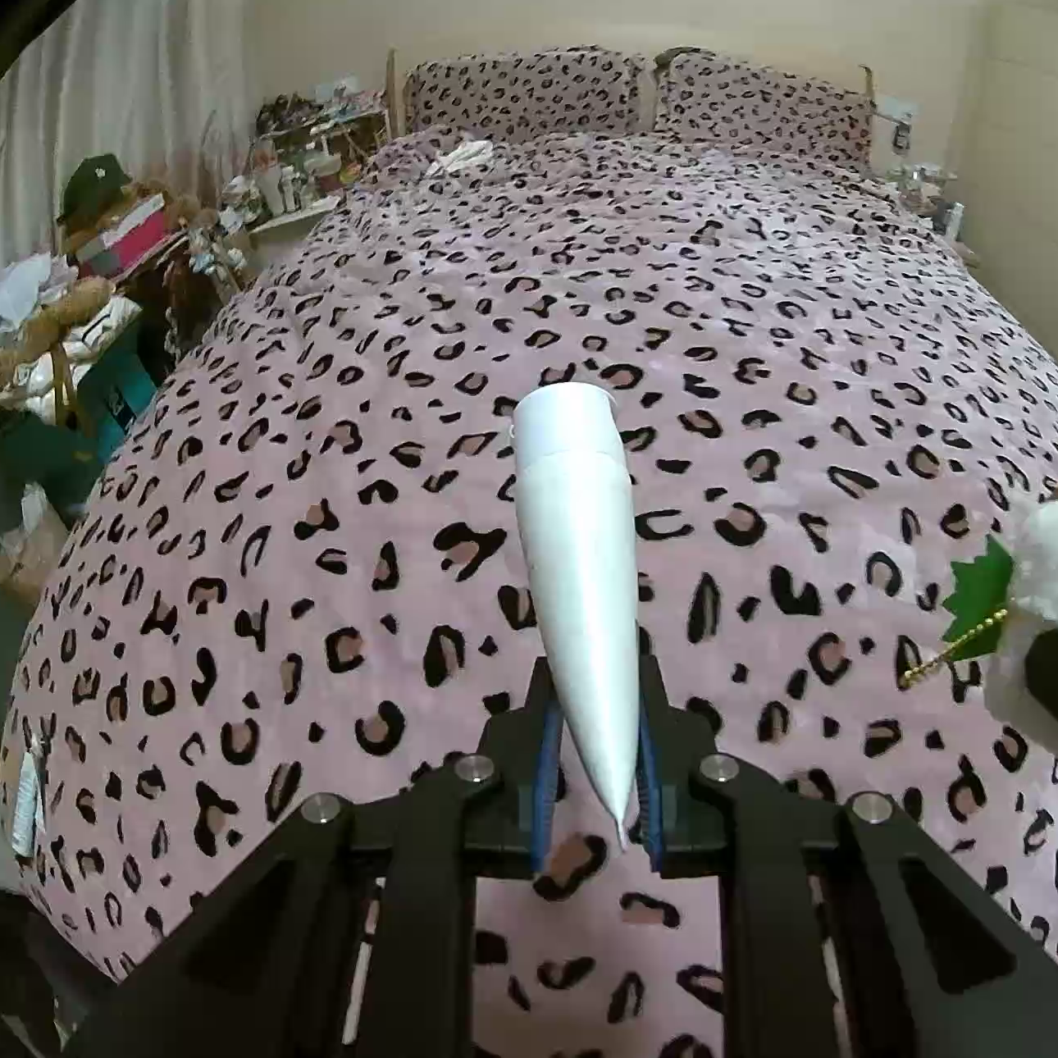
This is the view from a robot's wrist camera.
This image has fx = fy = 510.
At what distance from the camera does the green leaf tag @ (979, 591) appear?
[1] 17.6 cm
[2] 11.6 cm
[2]
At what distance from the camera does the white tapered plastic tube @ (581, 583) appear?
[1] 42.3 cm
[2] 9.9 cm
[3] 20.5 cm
[2]
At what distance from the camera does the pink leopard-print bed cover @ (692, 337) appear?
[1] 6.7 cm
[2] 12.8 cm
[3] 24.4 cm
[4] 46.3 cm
[4]
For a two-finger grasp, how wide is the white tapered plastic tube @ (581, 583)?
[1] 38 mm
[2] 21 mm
[2]
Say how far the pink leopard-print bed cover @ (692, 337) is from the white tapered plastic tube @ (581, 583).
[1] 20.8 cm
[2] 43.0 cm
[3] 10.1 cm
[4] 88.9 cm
[2]
